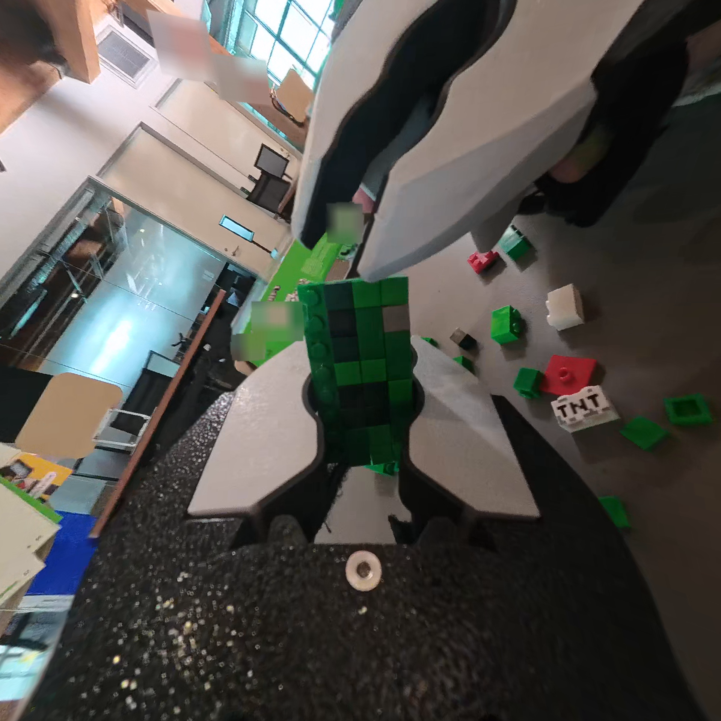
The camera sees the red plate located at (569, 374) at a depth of 4.5 inches.
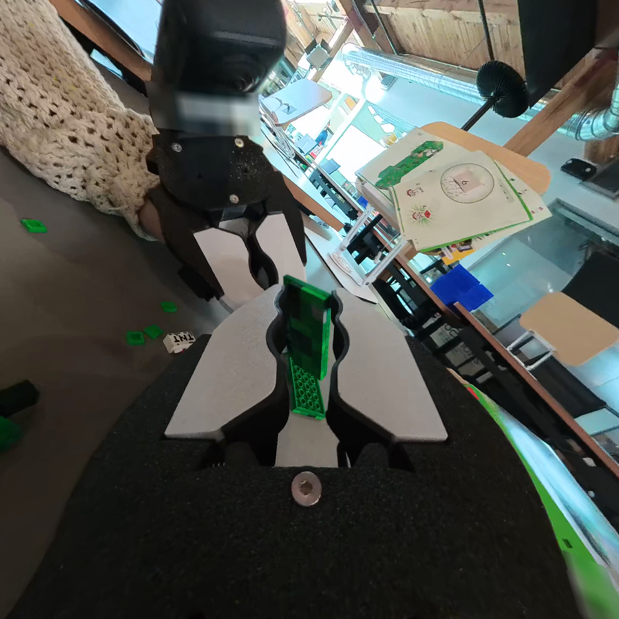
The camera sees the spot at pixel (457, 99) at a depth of 167.7 inches.
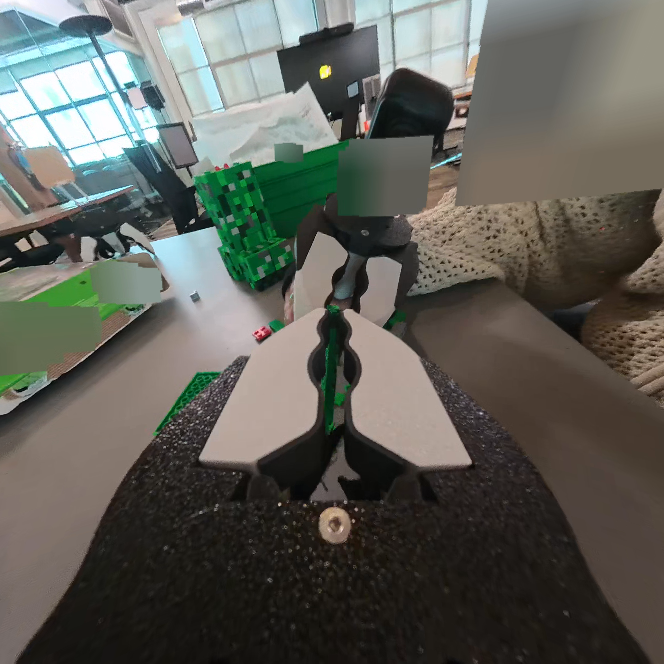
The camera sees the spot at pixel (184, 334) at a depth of 13.1 inches.
